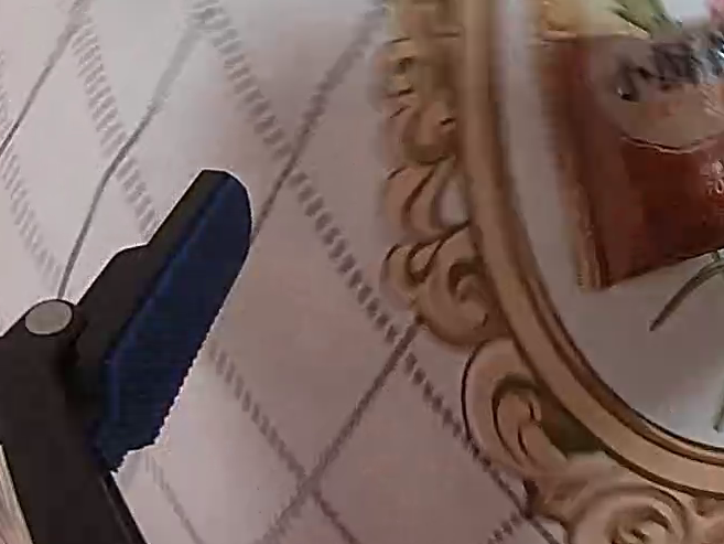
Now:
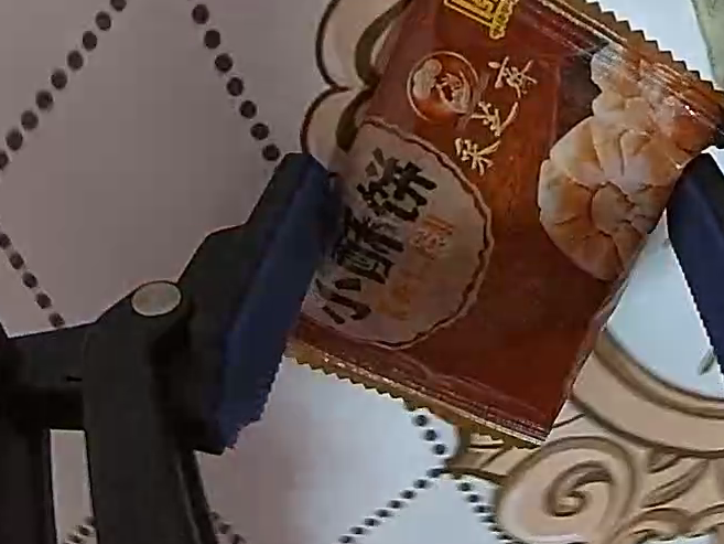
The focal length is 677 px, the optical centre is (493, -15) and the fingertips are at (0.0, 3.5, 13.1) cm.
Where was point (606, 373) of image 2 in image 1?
[630, 432]
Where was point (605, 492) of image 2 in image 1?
[662, 532]
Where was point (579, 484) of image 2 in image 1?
[636, 524]
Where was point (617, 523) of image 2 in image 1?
out of view
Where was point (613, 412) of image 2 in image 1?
[647, 462]
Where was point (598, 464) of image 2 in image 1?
[649, 507]
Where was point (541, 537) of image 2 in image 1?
out of view
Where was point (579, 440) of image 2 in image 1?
[626, 487]
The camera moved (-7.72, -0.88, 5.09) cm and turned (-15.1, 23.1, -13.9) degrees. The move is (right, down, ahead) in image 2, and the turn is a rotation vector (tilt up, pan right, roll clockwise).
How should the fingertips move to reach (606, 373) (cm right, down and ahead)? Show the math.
In image 1: (630, 432)
Lens distortion: noticeable, but triangulation still works here
Corrected for the turn = (630, 432) rotated by (15.1, -23.1, 13.9) degrees = (273, 203)
Disparity in x = 273 - 606 = -333 px
Pixels from centre = 273 - 493 = -220 px
Depth = (focal length * move right - pixels from centre * move ahead) / disparity = (677 * (-7.72) - (-220) * 5.09) / (-333) = (-5226.44 - (-1119.8)) / (-333) = -4106.64 / (-333) = 12.3 cm
Right of the camera ~ 2.4 cm
Down from the camera ~ 8.1 cm
From the fingertips = (right, down, depth) - fingertips = (2.4, 8.1, 12.3) - (0.0, 3.5, 13.1) = (2.4, 4.6, -0.8) cm
If I closed now, would that point be between the fingertips? no
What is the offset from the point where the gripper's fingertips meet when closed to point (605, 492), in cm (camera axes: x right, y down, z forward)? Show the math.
In image 1: (662, 532)
Lens distortion: noticeable, but triangulation still works here
Corrected for the turn = (662, 532) rotated by (15.1, -23.1, 13.9) degrees = (283, 280)
Disparity in x = 283 - 605 = -322 px
Pixels from centre = 283 - 493 = -210 px
Depth = (focal length * move right - pixels from centre * move ahead) / disparity = (677 * (-7.72) - (-210) * 5.09) / (-322) = (-5226.44 - (-1068.9)) / (-322) = -4157.54 / (-322) = 12.9 cm
Right of the camera ~ 2.7 cm
Down from the camera ~ 12.3 cm
From the fingertips = (right, down, depth) - fingertips = (2.7, 12.3, 12.9) - (0.0, 3.5, 13.1) = (2.7, 8.8, -0.2) cm
If I closed now, would that point be between the fingertips? no
